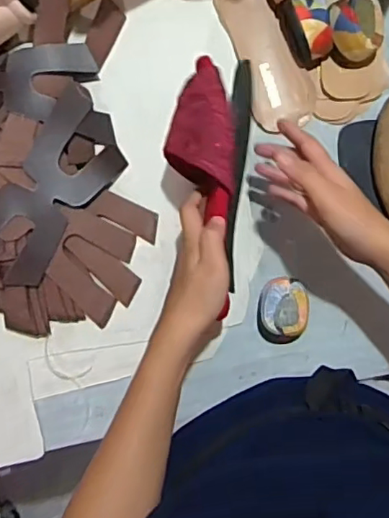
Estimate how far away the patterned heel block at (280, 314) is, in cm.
57.2
